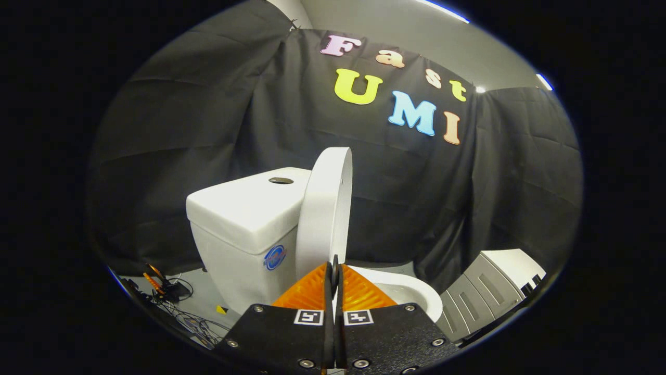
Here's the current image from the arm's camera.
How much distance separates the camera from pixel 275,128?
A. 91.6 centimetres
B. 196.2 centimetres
A.

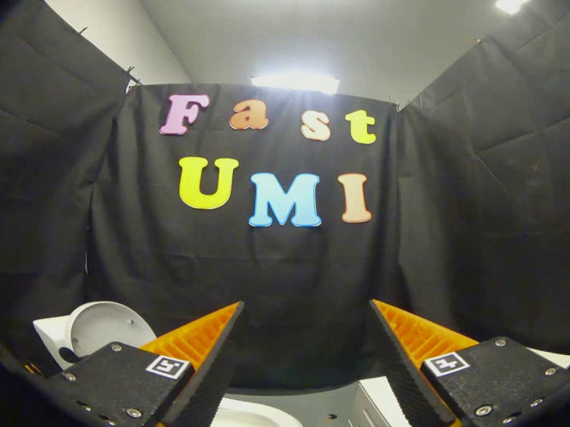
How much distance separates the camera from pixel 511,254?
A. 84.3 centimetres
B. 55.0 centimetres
B.

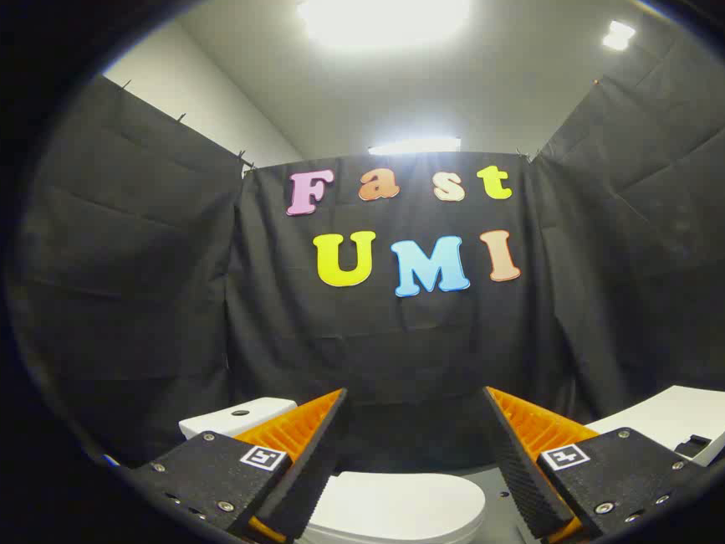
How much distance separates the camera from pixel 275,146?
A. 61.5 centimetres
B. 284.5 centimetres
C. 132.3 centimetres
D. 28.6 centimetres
B.

